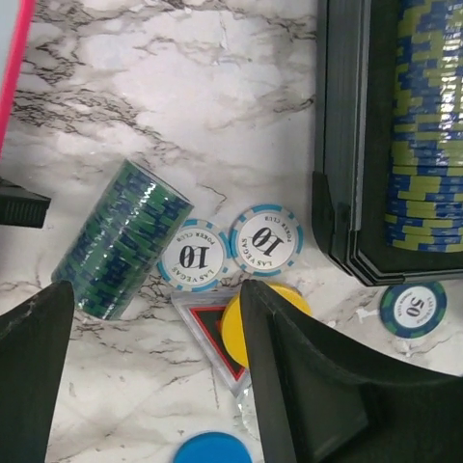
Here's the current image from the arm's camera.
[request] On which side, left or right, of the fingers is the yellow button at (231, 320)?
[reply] right
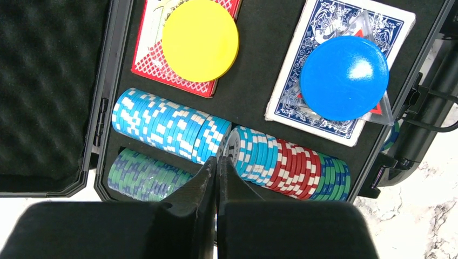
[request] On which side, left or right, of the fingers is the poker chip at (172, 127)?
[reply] left
